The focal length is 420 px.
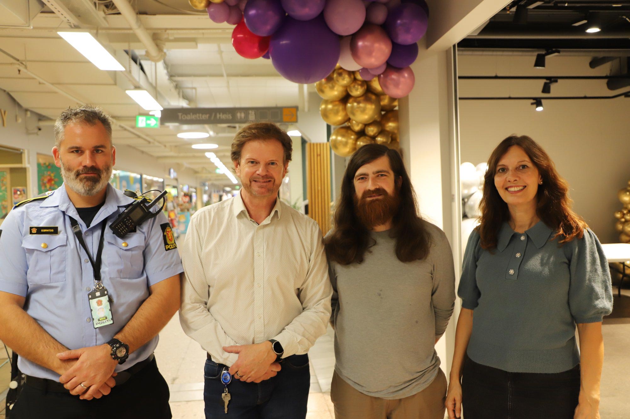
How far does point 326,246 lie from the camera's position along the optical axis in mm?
1859

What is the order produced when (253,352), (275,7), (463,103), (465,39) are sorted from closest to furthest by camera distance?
(253,352)
(275,7)
(465,39)
(463,103)

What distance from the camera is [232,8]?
290cm

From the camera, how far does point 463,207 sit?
15.0ft

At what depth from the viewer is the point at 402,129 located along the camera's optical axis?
3.47 m

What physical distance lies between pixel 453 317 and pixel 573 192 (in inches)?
277

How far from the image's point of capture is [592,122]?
8578mm

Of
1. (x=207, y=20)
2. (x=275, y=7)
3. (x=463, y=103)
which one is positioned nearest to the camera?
(x=275, y=7)

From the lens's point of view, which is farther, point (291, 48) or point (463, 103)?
point (463, 103)

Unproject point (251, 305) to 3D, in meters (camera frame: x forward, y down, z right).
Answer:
(1.68, 0.38, -0.26)

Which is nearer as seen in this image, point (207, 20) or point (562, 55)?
point (207, 20)

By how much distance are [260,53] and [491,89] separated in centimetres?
668

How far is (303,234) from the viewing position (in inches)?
71.1

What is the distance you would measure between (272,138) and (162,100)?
8.01m

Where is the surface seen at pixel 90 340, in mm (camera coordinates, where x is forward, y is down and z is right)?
(1578, 495, -846)

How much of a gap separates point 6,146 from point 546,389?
28.8ft

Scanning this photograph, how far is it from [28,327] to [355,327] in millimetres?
1215

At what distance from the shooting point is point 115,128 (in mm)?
9961

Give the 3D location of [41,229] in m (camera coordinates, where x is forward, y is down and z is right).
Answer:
(1.62, 0.08, -1.06)

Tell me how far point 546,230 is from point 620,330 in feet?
16.3

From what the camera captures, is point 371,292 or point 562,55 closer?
point 371,292

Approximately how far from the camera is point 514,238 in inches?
66.5

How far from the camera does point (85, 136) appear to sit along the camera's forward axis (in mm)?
1651
